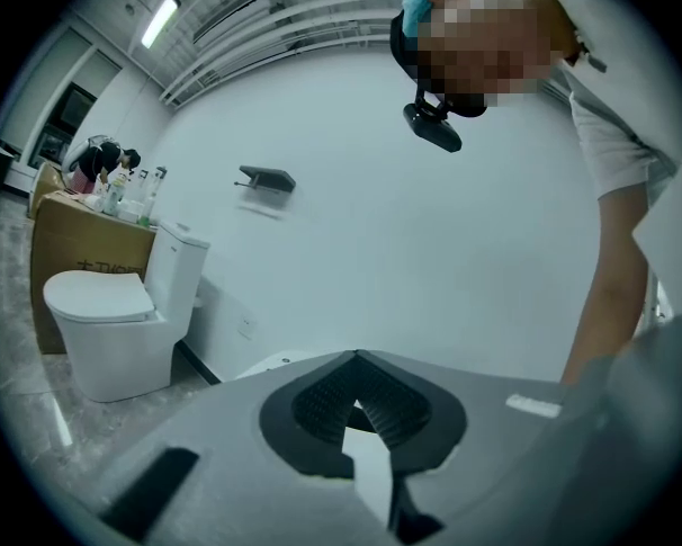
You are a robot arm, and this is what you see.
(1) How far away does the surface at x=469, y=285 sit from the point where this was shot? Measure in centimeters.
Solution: 49 centimeters.
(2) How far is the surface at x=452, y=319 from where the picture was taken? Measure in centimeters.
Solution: 49 centimeters.
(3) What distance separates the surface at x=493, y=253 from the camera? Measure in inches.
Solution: 19 inches.
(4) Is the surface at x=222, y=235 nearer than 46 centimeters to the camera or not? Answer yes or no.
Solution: No.
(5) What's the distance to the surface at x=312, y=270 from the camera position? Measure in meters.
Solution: 0.63 meters.
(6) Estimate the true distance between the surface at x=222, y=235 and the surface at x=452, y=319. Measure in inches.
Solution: 42 inches.
